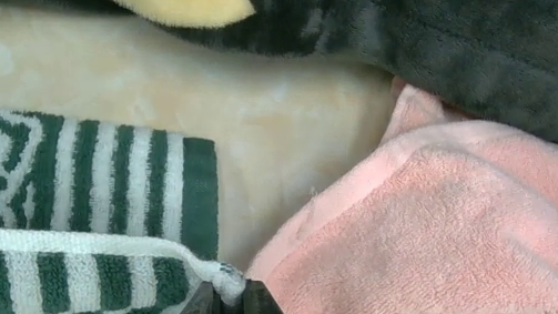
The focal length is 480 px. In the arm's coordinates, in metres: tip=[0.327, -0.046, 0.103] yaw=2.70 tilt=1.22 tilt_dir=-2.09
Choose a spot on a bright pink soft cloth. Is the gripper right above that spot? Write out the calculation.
Bright pink soft cloth: at (478, 257)
Spot straight below the gripper: (236, 288)
Error right in the image ~ 0.106 m
Error up in the image ~ 0.022 m
Image right, in the arm's axes = (cos(yaw), sin(yaw)) = (cos(2.70), sin(2.70)) = (-0.904, 0.427)
Image up, in the arm's axes = (-sin(yaw), cos(yaw)) = (-0.427, -0.904)
Move = error right * image right + error up * image up = 0.106 * (-0.904, 0.427) + 0.022 * (-0.427, -0.904) = (-0.105, 0.025) m
New position = tip + move = (0.327, -0.046) + (-0.105, 0.025) = (0.222, -0.021) m
Distance to move = sqrt((-0.105)**2 + 0.025**2) = 0.108 m
Lined up (within 0.02 m)? 0.108 >= 0.02, so no
